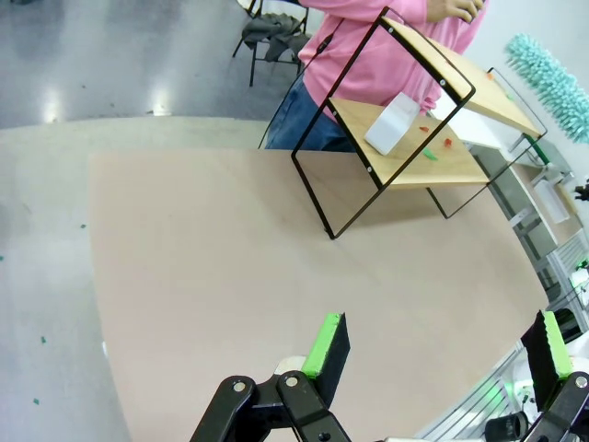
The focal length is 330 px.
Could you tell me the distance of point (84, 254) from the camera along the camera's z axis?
1149 mm

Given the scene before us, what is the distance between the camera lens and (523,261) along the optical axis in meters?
1.009

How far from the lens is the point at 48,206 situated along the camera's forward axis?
44.90 inches

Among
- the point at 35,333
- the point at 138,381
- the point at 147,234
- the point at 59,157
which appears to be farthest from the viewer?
the point at 59,157

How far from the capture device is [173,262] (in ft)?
1.612

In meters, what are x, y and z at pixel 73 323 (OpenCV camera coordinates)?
(-0.842, 0.315, 0.999)

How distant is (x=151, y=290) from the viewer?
440 millimetres

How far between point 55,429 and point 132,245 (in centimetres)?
91.8

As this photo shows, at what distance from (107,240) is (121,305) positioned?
0.335ft

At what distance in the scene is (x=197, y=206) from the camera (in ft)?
1.899

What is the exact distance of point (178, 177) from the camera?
1.907 ft

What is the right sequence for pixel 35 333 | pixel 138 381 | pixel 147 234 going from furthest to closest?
pixel 35 333 > pixel 147 234 > pixel 138 381

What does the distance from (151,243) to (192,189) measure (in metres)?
0.149

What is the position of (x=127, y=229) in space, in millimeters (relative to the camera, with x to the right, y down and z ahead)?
(-266, -13, 461)

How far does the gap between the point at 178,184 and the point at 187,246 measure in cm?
12.6

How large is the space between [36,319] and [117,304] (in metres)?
0.924

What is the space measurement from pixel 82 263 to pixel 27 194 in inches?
17.18

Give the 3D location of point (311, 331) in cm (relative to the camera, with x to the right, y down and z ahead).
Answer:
(1.8, 16.0, 55.7)

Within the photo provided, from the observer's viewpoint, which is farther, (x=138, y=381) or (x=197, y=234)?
(x=197, y=234)

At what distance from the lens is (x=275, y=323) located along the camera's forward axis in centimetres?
53.6

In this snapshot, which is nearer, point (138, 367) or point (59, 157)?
point (138, 367)

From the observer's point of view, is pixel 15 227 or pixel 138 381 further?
pixel 15 227

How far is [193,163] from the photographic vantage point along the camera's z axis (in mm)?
619
